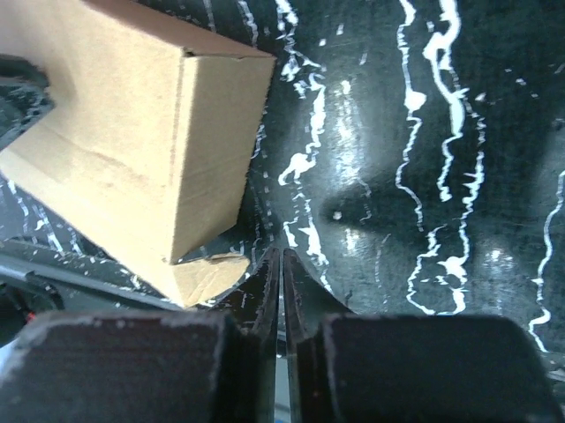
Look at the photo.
The distance from the camera to pixel (x=445, y=278) is 14.7 cm.
Of the pair pixel (x=277, y=174) and pixel (x=177, y=231), the one farther out is pixel (x=277, y=174).
The nearer to the camera, of pixel (x=38, y=127) and pixel (x=359, y=141), is pixel (x=359, y=141).
The actual distance between pixel (x=445, y=278) and pixel (x=177, y=231) is close to 11.6 cm.
